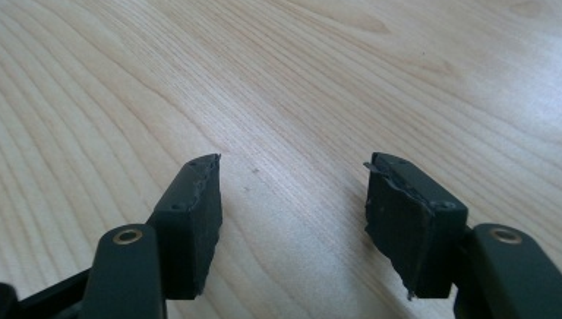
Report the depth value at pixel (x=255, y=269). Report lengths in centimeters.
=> It's about 10.2 cm away.
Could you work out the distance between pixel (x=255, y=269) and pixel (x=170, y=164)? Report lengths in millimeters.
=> Estimated: 51 mm.
